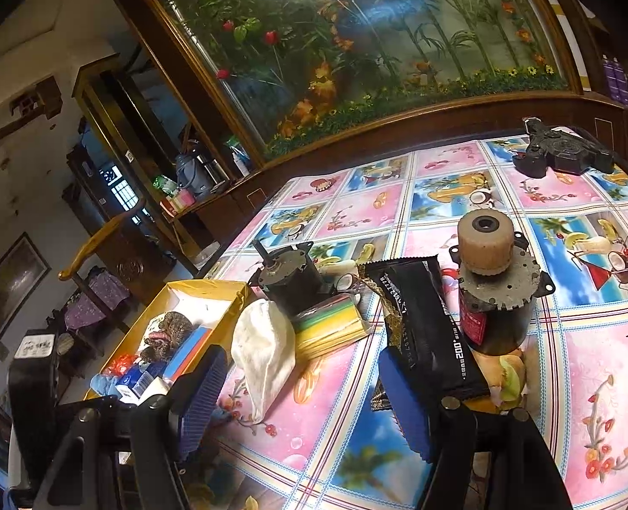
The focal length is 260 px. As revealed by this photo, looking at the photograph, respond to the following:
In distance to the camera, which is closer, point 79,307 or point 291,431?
point 291,431

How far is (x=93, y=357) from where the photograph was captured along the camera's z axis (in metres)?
2.516

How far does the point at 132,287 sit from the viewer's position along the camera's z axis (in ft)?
2.624

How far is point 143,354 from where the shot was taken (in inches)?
10.79

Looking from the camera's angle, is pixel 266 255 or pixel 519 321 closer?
pixel 519 321

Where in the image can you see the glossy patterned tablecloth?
(584, 369)

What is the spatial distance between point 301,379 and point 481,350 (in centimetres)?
14.7

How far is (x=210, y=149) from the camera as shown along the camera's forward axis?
151.8 centimetres

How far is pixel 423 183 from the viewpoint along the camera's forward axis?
38.5 cm

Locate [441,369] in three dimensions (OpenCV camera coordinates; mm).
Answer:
(77, 66, 133)

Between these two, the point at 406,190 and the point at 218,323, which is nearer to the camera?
the point at 218,323

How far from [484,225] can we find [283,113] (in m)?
1.440

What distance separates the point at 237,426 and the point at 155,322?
26.3 cm

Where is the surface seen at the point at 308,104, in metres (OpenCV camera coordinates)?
(-0.020, -0.785, 1.201)

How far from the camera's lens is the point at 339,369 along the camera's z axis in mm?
199

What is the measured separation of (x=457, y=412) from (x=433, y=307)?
10.6 cm

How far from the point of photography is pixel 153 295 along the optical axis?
84.7 cm

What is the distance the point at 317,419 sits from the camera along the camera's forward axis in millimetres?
169
